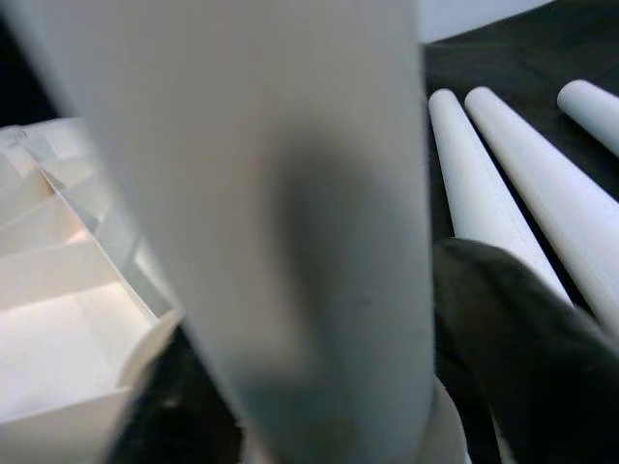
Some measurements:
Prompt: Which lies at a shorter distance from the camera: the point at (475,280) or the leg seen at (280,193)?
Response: the leg seen at (280,193)

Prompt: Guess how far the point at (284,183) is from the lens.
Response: about 4.9 cm

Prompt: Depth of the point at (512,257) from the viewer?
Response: about 7.2 cm

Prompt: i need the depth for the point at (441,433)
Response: about 7.4 cm

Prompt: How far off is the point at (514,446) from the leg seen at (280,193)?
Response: about 5.8 cm

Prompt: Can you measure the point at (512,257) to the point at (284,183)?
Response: about 4.8 cm

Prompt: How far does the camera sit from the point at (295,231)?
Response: about 5.1 cm

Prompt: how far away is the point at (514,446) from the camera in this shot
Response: about 6.6 cm

